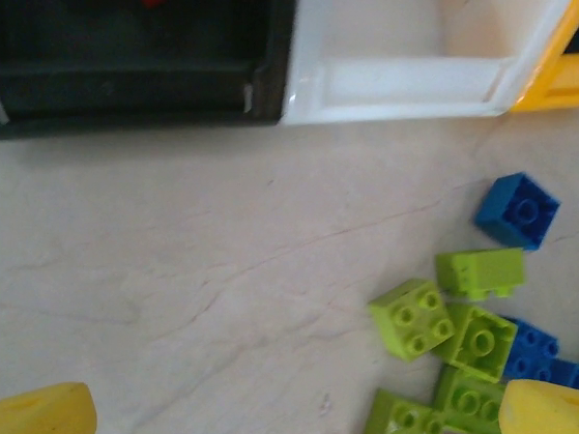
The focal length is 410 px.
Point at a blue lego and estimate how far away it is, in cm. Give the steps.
Position in the image: (517, 212)
Opposite edges: (499, 242), (536, 182)
Size in the image = sqrt((536 - 499)^2 + (242 - 182)^2) = 70 px
Real size ≈ 3.8 cm
Distance = focal length * real size / size in the image = 410 * 3.8 / 70 = 22.3 cm
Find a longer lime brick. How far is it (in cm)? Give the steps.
Position in the image: (410, 316)
Opposite edges: (381, 335), (443, 304)
Size in the image = sqrt((443 - 381)^2 + (335 - 304)^2) = 69 px
Real size ≈ 3.5 cm
Distance = focal length * real size / size in the image = 410 * 3.5 / 69 = 20.8 cm
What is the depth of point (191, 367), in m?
0.192
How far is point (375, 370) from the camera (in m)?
0.218
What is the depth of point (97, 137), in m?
0.184
